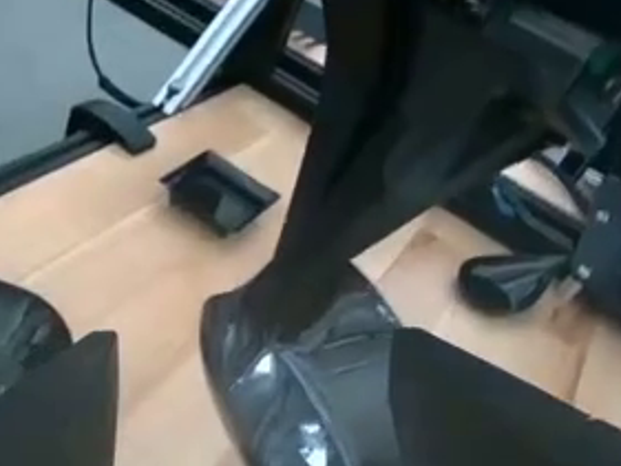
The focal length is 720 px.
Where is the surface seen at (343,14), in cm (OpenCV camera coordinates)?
(0.7, -5.1, 17.2)

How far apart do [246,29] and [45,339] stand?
1.141 ft

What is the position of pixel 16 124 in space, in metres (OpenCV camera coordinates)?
(-0.776, -0.287, 1.799)

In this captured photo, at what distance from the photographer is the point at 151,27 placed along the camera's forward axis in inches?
26.13

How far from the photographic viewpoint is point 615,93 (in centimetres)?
16.2

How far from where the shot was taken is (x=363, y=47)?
172mm

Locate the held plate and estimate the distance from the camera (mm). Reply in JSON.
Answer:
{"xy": [321, 420], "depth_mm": 175}

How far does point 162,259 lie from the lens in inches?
16.24

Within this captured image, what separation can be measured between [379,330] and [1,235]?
0.26 meters

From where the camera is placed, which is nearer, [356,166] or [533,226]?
[356,166]

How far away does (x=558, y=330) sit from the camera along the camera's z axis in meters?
0.52

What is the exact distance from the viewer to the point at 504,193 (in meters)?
0.58

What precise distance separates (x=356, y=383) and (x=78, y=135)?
0.35 metres

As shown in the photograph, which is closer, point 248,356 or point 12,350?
point 248,356

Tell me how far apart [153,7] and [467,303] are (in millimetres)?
383

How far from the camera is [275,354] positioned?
18.1 centimetres

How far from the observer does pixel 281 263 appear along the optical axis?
7.43 inches
